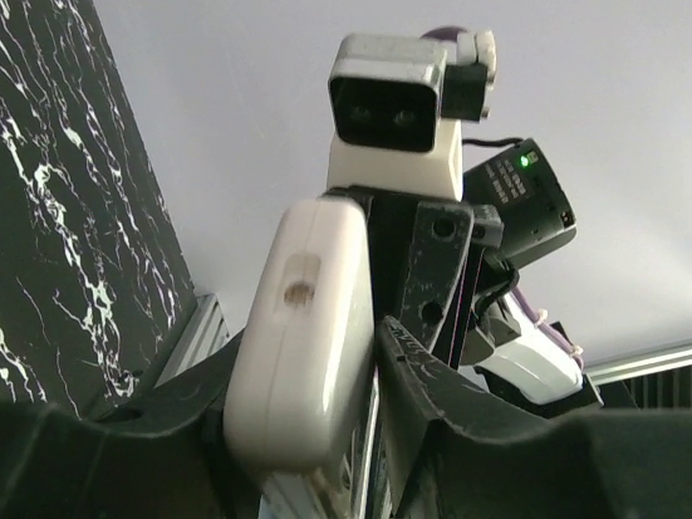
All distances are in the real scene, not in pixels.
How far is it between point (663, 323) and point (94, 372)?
2.899ft

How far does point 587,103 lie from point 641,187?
165 millimetres

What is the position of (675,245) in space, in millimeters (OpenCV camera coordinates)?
(534, -22, 805)

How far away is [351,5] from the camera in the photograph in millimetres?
655

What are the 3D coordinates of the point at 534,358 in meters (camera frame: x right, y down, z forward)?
(0.164, 0.087, 0.430)

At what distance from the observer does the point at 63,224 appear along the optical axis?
40.2 centimetres

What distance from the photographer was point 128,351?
46.2 centimetres

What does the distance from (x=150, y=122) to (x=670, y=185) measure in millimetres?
780

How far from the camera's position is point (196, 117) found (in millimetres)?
686

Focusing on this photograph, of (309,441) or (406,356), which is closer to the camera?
(309,441)

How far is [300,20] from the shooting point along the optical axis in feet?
2.154

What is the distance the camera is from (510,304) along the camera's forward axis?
376mm

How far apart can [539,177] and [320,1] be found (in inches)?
20.14

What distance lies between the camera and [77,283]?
40.1cm

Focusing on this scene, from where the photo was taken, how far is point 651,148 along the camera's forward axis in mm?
747

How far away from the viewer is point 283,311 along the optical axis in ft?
0.283

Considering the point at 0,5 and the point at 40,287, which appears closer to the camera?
the point at 40,287

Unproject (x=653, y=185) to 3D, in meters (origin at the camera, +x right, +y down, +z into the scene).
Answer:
(0.476, -0.115, 0.767)

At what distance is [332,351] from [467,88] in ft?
0.437

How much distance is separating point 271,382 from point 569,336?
87.2cm

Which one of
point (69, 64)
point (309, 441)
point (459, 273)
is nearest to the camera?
point (309, 441)

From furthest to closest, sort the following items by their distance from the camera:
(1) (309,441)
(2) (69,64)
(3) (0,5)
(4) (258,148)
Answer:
1. (4) (258,148)
2. (2) (69,64)
3. (3) (0,5)
4. (1) (309,441)

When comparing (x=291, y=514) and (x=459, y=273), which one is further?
(x=459, y=273)
